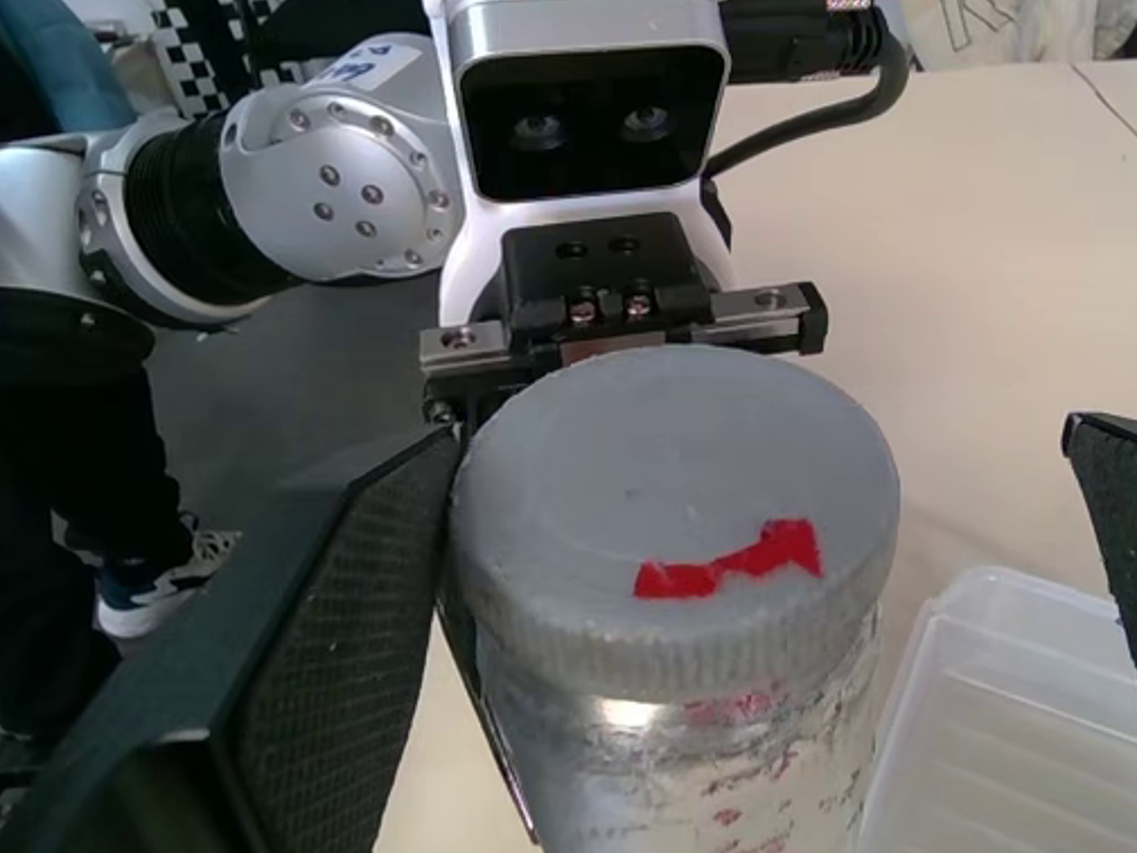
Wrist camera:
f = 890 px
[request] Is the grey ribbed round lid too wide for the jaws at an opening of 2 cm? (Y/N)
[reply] Y.
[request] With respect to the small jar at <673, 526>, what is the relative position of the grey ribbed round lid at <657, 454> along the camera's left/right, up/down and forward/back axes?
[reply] Left by 0.2 cm, up by 0.6 cm and forward by 1.0 cm.
